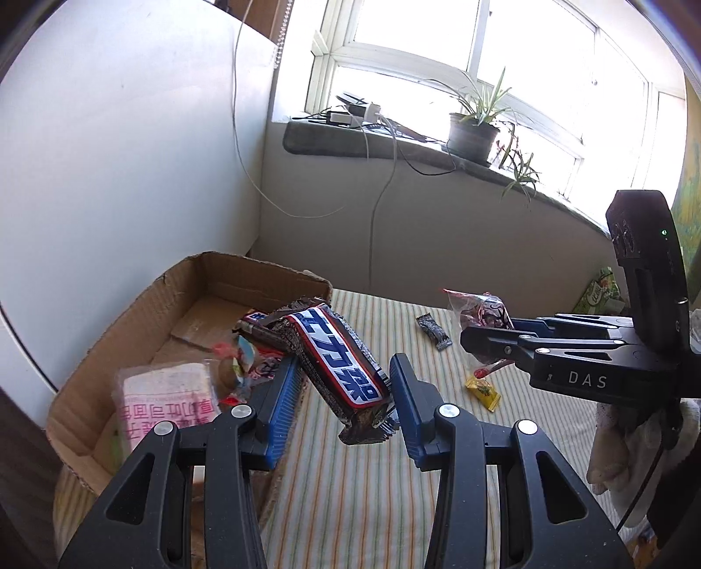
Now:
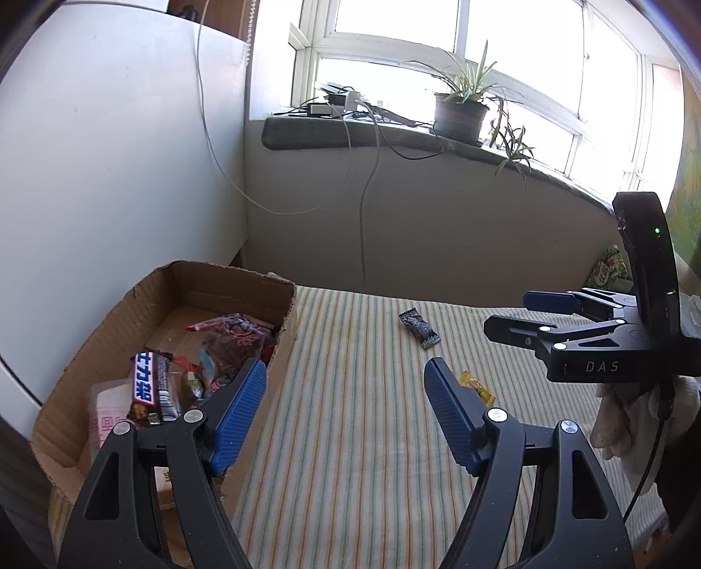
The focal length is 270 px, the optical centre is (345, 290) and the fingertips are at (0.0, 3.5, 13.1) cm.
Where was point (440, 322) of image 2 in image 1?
[451, 327]
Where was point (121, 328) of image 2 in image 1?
[148, 313]
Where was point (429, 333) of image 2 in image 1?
[442, 336]
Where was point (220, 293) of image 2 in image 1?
[249, 287]
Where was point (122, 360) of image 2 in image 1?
[147, 345]
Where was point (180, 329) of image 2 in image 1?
[207, 319]
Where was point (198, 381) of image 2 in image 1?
[239, 366]
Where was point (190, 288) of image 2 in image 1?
[218, 279]
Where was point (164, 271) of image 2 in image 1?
[194, 261]
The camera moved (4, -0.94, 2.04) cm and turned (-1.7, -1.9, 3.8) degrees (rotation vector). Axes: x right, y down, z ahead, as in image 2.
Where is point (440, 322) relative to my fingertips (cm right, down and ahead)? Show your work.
Match in image 1: (451, 327)
Lens distortion: too large to triangulate
Depth ≈ 31.8 cm
Right of the camera ≈ 11.8 cm
Down from the camera ≈ 4.0 cm
Offset = (right, down, depth) - fingertips = (11.8, 4.0, 31.8) - (0.0, 3.5, 13.1) = (11.8, 0.5, 18.7) cm
Would closing now pinch that exact spot? no
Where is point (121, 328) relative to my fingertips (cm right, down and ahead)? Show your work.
Match in image 1: (148, 313)
Lens distortion: too large to triangulate
Depth ≈ 19.7 cm
Right of the camera ≈ -22.3 cm
Down from the camera ≈ 3.7 cm
Offset = (right, down, depth) - fingertips = (-22.3, 3.7, 19.7) - (0.0, 3.5, 13.1) = (-22.3, 0.2, 6.6) cm
Would closing now pinch that exact spot? no
